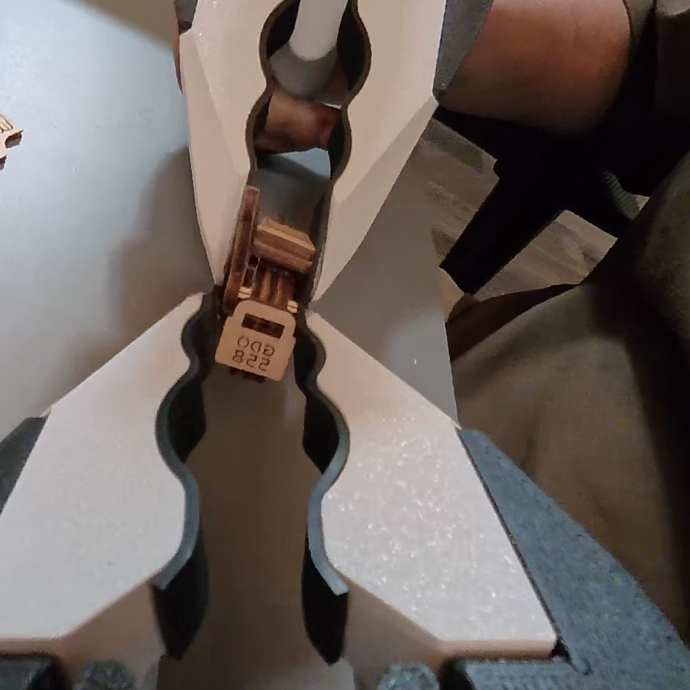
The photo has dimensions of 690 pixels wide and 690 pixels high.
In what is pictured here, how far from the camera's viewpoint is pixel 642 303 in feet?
0.963

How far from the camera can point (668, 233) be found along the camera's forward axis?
10.92 inches

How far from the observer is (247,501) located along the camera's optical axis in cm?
17.6

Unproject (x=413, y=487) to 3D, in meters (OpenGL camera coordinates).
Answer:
(0.009, -0.021, -0.085)

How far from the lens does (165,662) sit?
13.7cm

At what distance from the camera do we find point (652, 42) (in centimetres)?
34.7

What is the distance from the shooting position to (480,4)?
17.4 cm

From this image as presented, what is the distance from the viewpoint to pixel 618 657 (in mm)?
66

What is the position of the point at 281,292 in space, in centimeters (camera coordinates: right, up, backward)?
(-1.7, 1.2, -14.1)

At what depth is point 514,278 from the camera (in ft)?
6.562

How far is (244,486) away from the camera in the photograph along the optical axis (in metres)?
0.178
